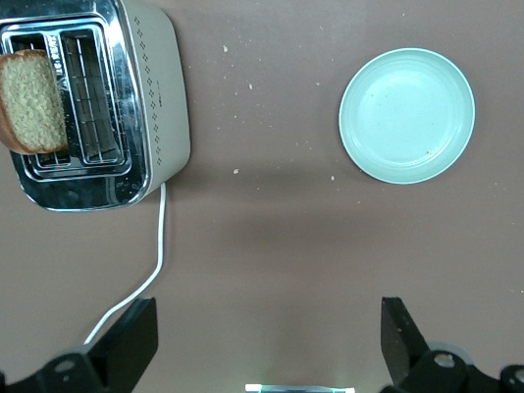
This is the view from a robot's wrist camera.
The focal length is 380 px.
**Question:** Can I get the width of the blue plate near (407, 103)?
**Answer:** Around 19.7 cm, I'd say.

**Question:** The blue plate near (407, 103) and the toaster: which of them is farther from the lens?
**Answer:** I'd go with the blue plate.

